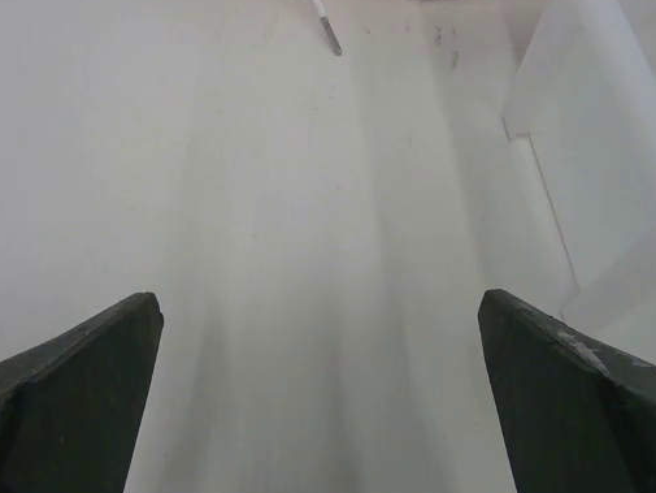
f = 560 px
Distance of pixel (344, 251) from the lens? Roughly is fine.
214 mm

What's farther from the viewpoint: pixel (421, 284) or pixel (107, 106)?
pixel (107, 106)

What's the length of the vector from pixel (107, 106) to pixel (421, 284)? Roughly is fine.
157 mm

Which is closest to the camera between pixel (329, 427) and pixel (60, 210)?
pixel (329, 427)

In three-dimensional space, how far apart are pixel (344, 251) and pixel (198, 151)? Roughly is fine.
77 mm

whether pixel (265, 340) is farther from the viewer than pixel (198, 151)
no

